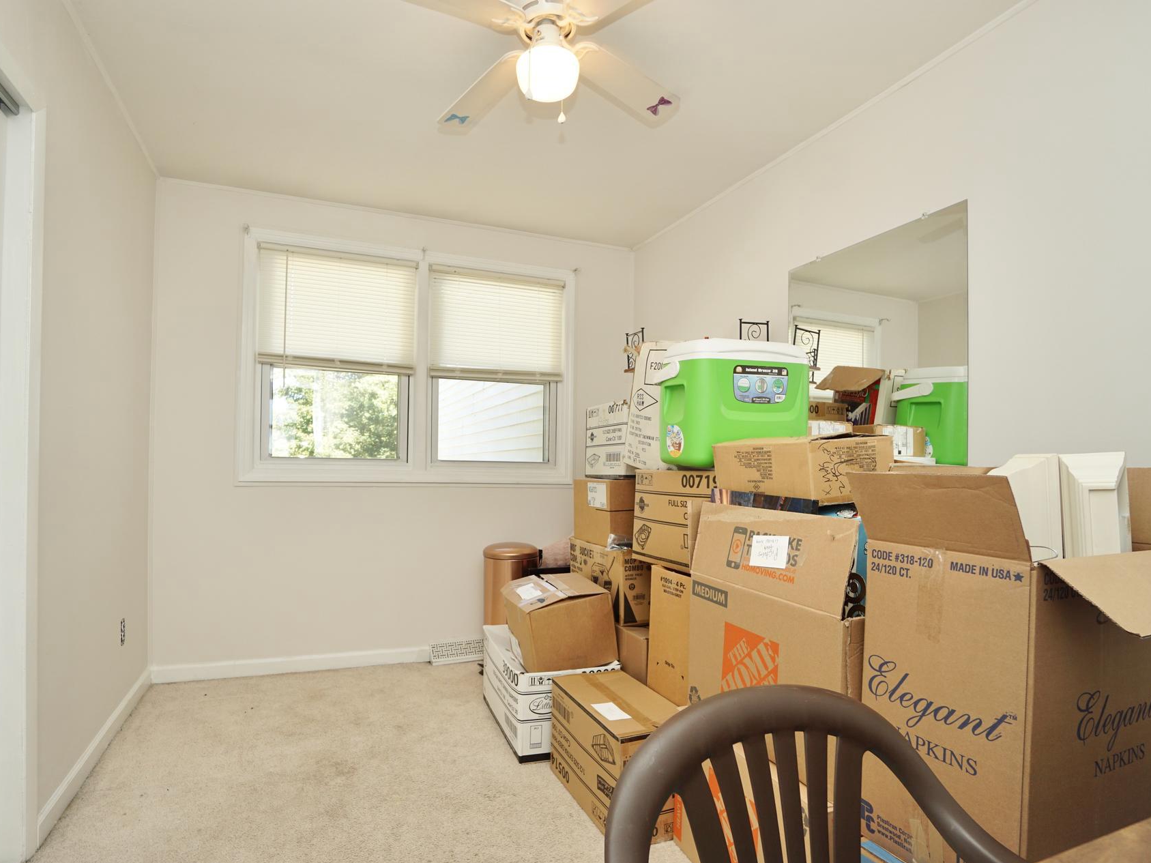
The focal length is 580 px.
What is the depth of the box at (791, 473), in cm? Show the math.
Opposite edges: (715, 474), (893, 463)
Physical span ≈ 47.6 cm
Apparent span = sqrt((893 - 715)^2 + (474 - 463)^2) = 178 px
Distance from the camera = focal length * physical span / apparent span = 580 * 47.6 / 178 = 155.1 cm
